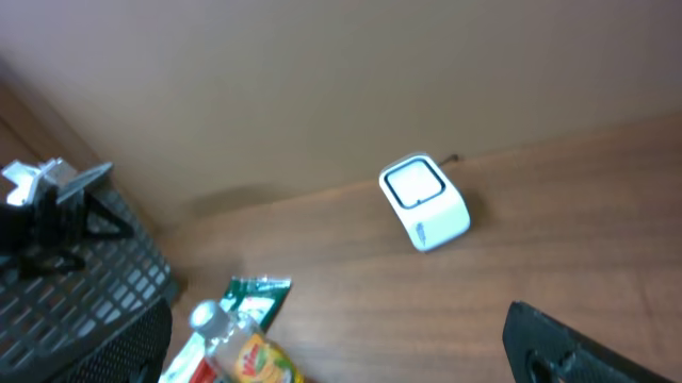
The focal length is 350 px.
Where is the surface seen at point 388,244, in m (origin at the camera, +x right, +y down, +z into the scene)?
(0.080, 0.084, 0.544)

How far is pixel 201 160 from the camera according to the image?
85.9 cm

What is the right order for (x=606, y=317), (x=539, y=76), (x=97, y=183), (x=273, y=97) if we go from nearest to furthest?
(x=606, y=317)
(x=539, y=76)
(x=97, y=183)
(x=273, y=97)

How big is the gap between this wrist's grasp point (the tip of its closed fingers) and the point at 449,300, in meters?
0.359

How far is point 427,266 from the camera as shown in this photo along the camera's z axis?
0.472 meters

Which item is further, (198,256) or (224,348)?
(198,256)

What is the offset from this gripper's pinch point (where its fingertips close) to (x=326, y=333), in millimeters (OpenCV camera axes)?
(-14, 154, 360)

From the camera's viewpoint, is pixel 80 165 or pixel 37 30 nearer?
pixel 37 30

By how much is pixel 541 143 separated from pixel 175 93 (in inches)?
29.07

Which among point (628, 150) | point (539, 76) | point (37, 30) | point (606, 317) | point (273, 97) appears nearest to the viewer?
point (606, 317)

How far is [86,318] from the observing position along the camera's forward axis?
54.7cm

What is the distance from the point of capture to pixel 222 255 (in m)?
0.756

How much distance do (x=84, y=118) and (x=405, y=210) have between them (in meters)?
0.881

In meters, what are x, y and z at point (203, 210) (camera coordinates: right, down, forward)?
(-0.383, 0.055, 0.980)

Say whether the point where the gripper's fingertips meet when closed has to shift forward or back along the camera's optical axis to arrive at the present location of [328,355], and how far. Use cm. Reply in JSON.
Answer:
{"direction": "forward", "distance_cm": 33.0}

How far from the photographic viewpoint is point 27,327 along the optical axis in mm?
481

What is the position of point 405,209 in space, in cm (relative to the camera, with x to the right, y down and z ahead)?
(9.6, 2.6, 49.1)

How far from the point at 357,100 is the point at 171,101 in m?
0.435

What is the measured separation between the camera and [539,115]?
563mm

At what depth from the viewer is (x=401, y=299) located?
0.446 m

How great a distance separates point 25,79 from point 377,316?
1043 millimetres

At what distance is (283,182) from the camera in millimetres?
824

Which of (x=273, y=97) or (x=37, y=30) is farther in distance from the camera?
(x=37, y=30)

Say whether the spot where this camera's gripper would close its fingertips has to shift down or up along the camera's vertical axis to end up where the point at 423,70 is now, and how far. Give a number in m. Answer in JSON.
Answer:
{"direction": "up", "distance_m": 0.235}

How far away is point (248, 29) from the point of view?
0.620 meters

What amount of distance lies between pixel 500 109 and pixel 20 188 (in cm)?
67.8

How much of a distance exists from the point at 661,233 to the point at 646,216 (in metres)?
0.029
